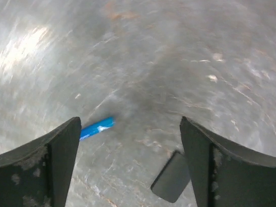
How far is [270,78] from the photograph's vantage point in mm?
252

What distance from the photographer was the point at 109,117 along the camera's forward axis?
0.699 ft

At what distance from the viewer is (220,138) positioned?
102 millimetres

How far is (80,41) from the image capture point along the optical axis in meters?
0.196

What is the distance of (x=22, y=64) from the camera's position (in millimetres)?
188

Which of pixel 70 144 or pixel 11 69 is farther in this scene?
pixel 11 69

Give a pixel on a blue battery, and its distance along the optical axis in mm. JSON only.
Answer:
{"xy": [96, 127], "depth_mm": 209}

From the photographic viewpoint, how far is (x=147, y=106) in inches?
8.74

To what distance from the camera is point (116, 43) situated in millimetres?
204

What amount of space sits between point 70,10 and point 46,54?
49mm

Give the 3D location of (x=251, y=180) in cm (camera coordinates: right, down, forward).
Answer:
(3.5, 2.4, 6.3)

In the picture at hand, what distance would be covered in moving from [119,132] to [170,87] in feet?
0.250

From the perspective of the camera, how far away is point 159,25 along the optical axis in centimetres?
21.1

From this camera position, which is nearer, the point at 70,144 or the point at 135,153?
the point at 70,144

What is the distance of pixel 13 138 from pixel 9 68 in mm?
70

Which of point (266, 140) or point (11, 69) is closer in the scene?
point (11, 69)

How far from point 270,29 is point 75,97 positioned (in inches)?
9.62

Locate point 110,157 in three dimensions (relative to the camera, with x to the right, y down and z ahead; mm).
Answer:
(-30, 60, 222)
